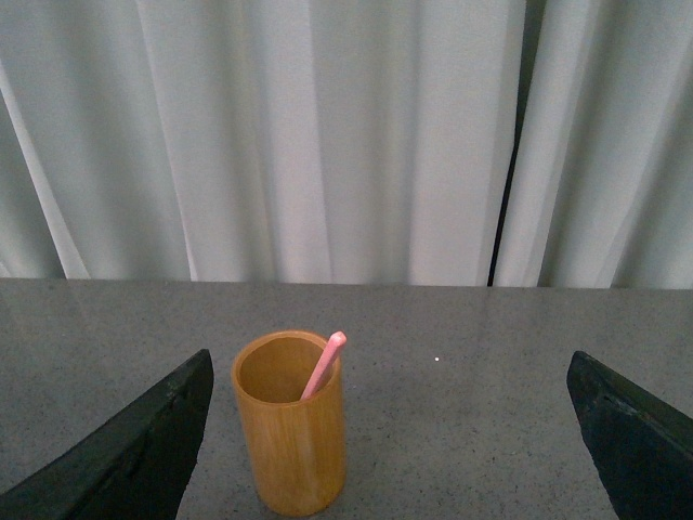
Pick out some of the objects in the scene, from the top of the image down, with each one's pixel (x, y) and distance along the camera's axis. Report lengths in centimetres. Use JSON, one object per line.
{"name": "gray curtain", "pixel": [434, 142], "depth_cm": 53.6}
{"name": "pink stick", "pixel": [336, 341], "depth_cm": 23.1}
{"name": "orange cup", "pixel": [296, 447], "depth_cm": 29.9}

